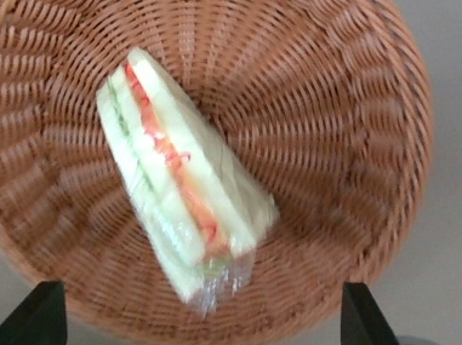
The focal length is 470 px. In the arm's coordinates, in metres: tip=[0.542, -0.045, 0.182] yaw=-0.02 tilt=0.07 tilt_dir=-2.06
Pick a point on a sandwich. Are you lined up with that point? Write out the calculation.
Sandwich: pixel (178, 170)
Spot straight below the gripper: (221, 211)
Error right in the picture ≈ -0.023 m
Error up in the picture ≈ 0.016 m
Picture right, in the arm's axes = (cos(yaw), sin(yaw)) = (cos(-0.02), sin(-0.02)) = (1.000, -0.020)
Picture up, in the arm's axes = (-sin(yaw), cos(yaw)) = (0.020, 1.000)
Move = error right × picture right + error up × picture up = -0.023 × (1.000, -0.020) + 0.016 × (0.020, 1.000) = (-0.023, 0.016) m
New position = tip + move = (0.542, -0.045) + (-0.023, 0.016) = (0.519, -0.029) m
Length of the move = √((-0.023)² + 0.016²) = 0.028 m
Lined up (within 0.02 m)? 0.028 ≥ 0.02, so no
